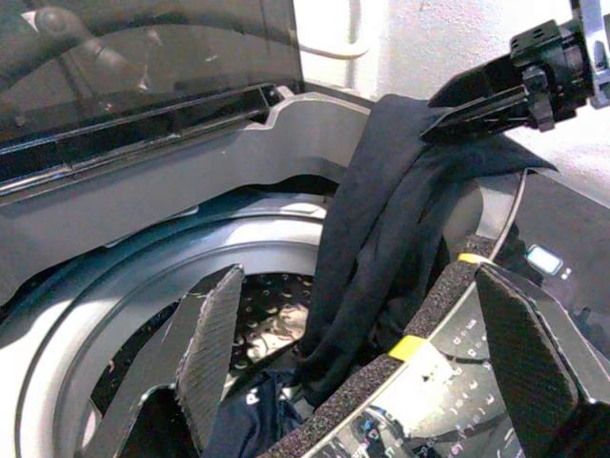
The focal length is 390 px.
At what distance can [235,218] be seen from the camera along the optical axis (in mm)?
484

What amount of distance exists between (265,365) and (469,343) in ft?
1.602

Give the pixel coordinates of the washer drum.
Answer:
[277, 304]

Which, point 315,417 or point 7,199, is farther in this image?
point 7,199

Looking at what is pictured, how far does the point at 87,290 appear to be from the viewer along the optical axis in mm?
388

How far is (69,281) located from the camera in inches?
14.81

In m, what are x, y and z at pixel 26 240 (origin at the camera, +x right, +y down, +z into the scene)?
(-0.228, 0.011, 0.311)

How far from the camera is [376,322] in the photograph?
1.172ft

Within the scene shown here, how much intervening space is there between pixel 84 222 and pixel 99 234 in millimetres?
19

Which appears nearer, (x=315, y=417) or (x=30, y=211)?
(x=315, y=417)

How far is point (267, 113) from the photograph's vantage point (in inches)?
16.66

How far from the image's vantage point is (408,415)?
0.161 metres

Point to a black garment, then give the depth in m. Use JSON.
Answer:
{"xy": [380, 239], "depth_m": 0.330}

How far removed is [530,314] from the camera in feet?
0.261

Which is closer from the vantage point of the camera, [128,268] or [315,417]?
[315,417]

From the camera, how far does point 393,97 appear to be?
391mm

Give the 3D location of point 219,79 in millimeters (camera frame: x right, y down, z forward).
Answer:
(-92, -155, 403)

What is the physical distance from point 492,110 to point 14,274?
39.8 centimetres

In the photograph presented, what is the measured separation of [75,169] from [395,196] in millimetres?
268
